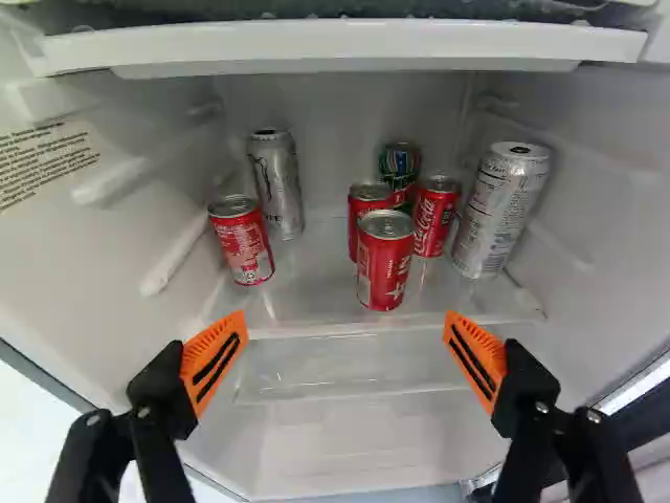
Q: Estimate the camera's range to the shelf at <315, 292>.
A: 327 mm
Q: The tall silver can at <277, 188> or the short red can at <242, 248>, which one's closer?
A: the short red can
Q: Checking: how far is the multicoloured can at <400, 163> from my camera right now?
A: 378 mm
Q: Please determine how far apart the shelf at <315, 292> and the multicoloured can at <400, 163> are.
A: 230 mm
Q: If you measured from the camera, would the spot at pixel <397, 204> or the spot at pixel <166, 188> be closer?
A: the spot at pixel <166, 188>
Q: Please determine how far apart the spot at pixel <441, 280> and the spot at pixel <166, 188> are.
A: 338 mm
Q: What's the distance from my viewpoint to the spot at pixel <118, 49>?
A: 125 mm
Q: Where along the depth axis is the spot at pixel <329, 442>, counting from the camera?
A: 500 mm
